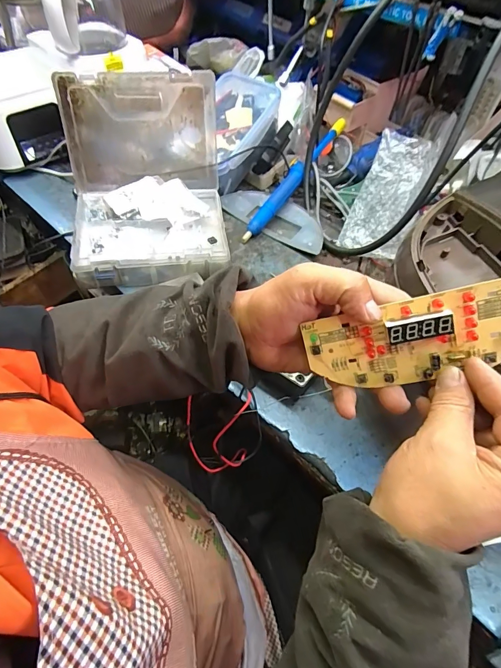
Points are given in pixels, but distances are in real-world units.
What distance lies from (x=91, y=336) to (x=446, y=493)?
0.303 metres

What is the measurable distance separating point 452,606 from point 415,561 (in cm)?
3.4

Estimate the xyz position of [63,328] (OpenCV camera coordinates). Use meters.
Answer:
(-0.181, -0.002, 0.345)

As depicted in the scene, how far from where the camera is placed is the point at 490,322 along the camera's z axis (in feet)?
0.858

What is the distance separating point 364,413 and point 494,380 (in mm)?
248

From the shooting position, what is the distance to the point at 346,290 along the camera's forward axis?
0.253 metres

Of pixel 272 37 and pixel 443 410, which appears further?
pixel 272 37

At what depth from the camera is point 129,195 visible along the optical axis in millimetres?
594

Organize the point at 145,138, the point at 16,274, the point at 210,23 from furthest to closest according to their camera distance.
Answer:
1. the point at 210,23
2. the point at 16,274
3. the point at 145,138

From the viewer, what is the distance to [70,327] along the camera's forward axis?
0.345 metres

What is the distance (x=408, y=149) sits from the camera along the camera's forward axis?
0.595 m

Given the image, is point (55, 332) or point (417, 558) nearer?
point (417, 558)

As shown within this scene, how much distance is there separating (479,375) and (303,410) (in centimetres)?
24.5

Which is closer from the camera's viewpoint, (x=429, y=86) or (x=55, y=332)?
(x=55, y=332)

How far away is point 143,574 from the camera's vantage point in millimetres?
231

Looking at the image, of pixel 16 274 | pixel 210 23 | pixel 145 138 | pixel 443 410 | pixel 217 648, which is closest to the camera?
pixel 443 410

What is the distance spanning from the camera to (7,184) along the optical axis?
2.374 ft

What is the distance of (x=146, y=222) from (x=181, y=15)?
640 mm

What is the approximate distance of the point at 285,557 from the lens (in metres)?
0.490

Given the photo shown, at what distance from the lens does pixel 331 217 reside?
0.731 meters

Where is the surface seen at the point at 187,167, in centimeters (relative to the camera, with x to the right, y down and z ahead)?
(-11.2, -27.7, 65.8)

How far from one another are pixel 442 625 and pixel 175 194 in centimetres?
60.8

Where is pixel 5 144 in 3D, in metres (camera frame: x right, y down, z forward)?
(-0.447, -0.334, 0.675)
